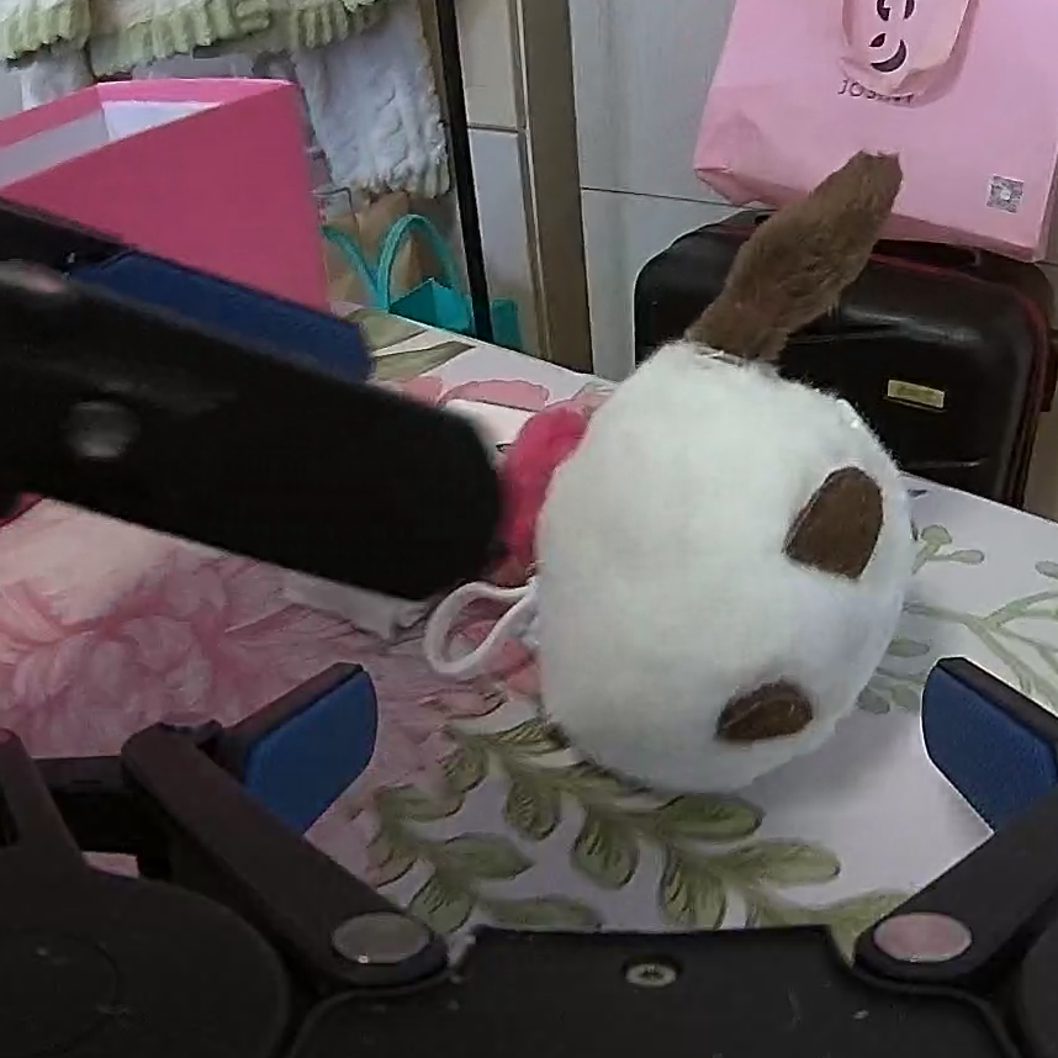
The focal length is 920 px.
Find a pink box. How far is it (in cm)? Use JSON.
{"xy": [199, 173], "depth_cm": 29.4}
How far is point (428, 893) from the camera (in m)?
0.16
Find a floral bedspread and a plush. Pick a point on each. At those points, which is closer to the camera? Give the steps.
Floral bedspread: at (75, 629), depth ≈ 22.4 cm
Plush: at (726, 535), depth ≈ 15.2 cm
Depths: 15.2 < 22.4
Closer: plush
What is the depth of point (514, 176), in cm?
123.8
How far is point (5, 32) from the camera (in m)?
0.74
